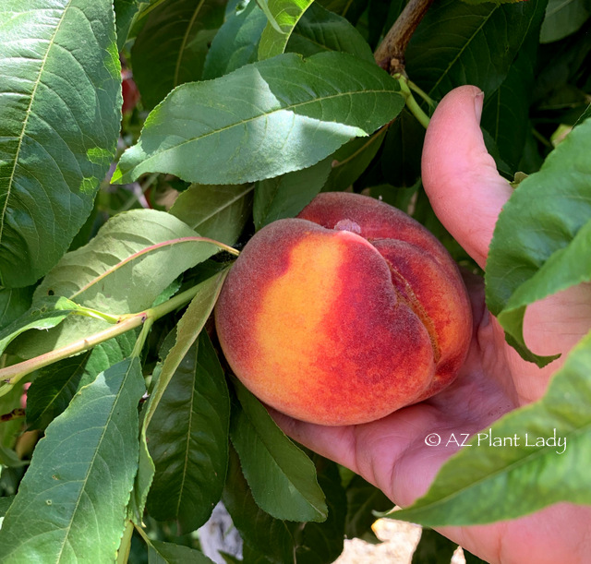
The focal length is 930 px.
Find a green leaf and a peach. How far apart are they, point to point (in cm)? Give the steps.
Green leaf: pixel (262, 118), depth: about 27.5 cm
Peach: pixel (344, 312), depth: about 26.9 cm
Difference in the image plane: about 6.2 cm
Depth difference = 27.5 - 26.9 = 0.6 cm
Distance = sqrt(difference in the image plane^2 + depth difference^2) = sqrt(6.2^2 + 0.6^2) = 6.2 cm
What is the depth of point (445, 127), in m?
0.291
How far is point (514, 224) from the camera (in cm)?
21.4
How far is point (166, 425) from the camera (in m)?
0.307
